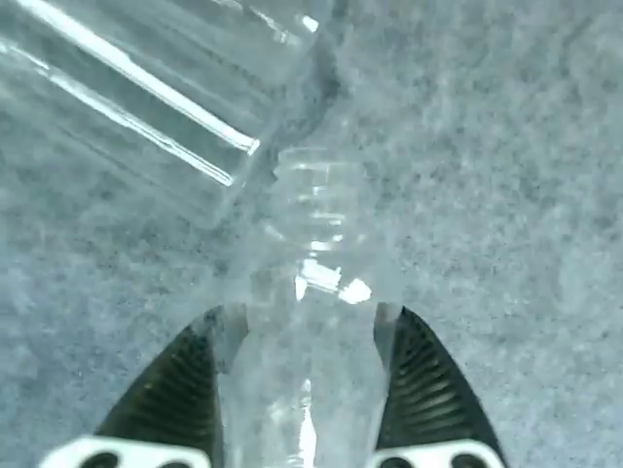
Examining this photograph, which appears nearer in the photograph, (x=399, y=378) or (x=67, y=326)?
(x=399, y=378)

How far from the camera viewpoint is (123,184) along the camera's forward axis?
0.142 m

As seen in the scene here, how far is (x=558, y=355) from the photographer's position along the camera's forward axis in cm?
16.6

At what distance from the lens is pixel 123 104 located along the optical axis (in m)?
0.137

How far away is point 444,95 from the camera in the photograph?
144 mm

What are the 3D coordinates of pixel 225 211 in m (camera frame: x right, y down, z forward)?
(-0.032, -0.008, 0.146)

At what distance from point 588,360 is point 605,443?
4.0cm

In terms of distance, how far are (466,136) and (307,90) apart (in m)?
0.055

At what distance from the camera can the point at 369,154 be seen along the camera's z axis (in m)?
0.146

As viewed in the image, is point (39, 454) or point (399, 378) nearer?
point (399, 378)

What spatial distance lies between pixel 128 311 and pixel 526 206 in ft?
0.465

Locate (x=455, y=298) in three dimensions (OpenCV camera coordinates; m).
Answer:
(0.048, 0.023, 0.158)

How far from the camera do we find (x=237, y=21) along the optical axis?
0.441 ft

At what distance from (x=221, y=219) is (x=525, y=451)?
0.149m

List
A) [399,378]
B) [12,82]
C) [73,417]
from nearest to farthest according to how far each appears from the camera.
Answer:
[399,378] → [12,82] → [73,417]

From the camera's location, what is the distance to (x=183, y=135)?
140 millimetres

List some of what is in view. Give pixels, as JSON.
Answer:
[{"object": "clear bottle", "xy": [310, 245]}]

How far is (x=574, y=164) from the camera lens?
0.497ft
